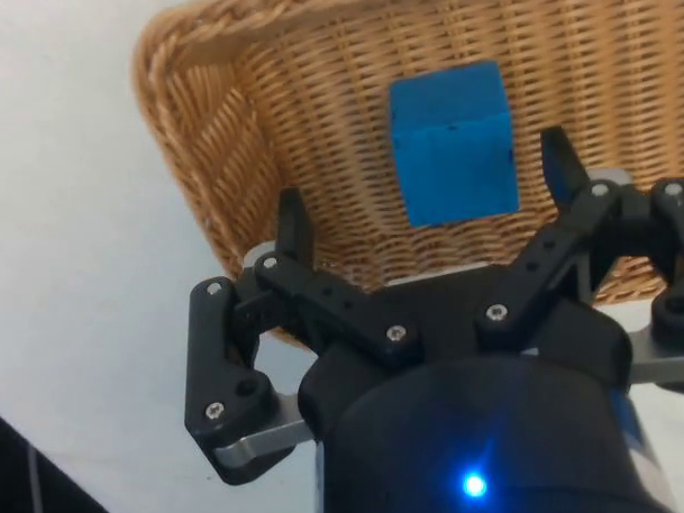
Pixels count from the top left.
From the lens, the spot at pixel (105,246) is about 16.7 inches away.
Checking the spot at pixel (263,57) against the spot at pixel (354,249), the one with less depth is the spot at pixel (263,57).
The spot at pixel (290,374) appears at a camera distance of 19.4 inches.
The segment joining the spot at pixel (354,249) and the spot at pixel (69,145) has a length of 6.6 inches.
